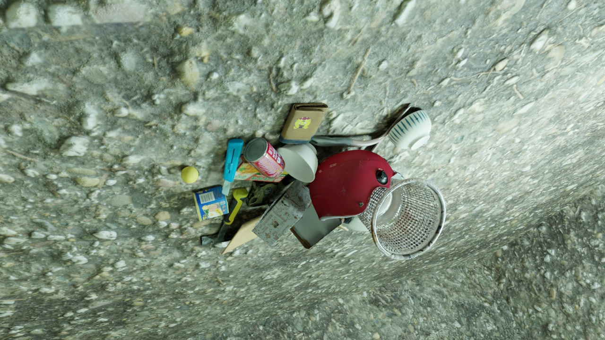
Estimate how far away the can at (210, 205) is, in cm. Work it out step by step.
Edge pixels: (195, 206), (225, 198)
Real size across the view ≈ 8.5 cm
Size in pixels = √((225 - 195)² + (206 - 198)²) = 31 px
Focal length ≈ 430 px
Depth = focal length · real size / size in pixels = 430 · 8.5 / 31 = 117.9 cm
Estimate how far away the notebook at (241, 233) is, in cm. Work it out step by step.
Edge pixels: (222, 253), (261, 216)
Real size across the view ≈ 17.6 cm
Size in pixels = √((261 - 222)² + (253 - 216)²) = 54 px
Depth = focal length · real size / size in pixels = 430 · 17.6 / 54 = 140.1 cm
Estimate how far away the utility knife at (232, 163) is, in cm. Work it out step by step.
Edge pixels: (236, 138), (223, 194)
Real size across the view ≈ 14.0 cm
Size in pixels = √((236 - 223)² + (194 - 138)²) = 57 px
Depth = focal length · real size / size in pixels = 430 · 14.0 / 57 = 105.6 cm
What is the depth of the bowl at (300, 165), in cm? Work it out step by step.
Edge pixels: (277, 151), (316, 151)
Real size across the view ≈ 9.8 cm
Size in pixels = 316 - 277 = 39 px
Depth = focal length · real size / size in pixels = 430 · 9.8 / 39 = 108.1 cm
